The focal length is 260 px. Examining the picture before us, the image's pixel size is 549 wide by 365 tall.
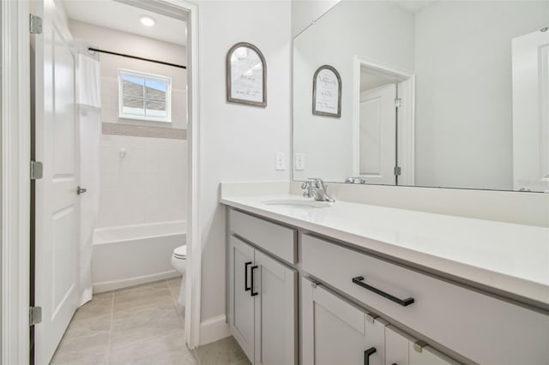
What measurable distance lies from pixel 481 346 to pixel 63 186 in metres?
2.05

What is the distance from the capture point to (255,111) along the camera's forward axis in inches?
68.1

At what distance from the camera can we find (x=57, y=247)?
4.90 ft

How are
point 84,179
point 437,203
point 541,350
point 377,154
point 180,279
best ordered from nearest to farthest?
point 541,350, point 437,203, point 377,154, point 84,179, point 180,279

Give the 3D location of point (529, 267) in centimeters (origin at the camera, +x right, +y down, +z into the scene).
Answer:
(41, 14, 42)

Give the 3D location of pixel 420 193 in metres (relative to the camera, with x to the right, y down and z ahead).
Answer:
(0.60, 0.04, 1.08)

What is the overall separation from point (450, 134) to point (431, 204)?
277 mm

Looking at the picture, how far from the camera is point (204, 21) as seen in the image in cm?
155

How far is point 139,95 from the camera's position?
2951 millimetres

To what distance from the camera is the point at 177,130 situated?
10.3 feet

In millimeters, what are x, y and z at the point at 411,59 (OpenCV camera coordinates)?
(580, -522, 1114)

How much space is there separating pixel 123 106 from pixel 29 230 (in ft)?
6.57

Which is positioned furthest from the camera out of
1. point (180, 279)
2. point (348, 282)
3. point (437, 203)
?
point (180, 279)

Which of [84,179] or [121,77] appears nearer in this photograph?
[84,179]

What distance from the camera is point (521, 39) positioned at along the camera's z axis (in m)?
0.80

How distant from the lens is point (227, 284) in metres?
1.63

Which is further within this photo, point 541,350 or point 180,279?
point 180,279

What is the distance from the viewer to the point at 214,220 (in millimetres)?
1626

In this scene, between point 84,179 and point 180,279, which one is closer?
point 84,179

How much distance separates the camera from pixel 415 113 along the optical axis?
111cm

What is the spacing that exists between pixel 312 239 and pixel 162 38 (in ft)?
10.1

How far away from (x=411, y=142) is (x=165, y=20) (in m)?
2.64

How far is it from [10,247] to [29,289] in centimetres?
25
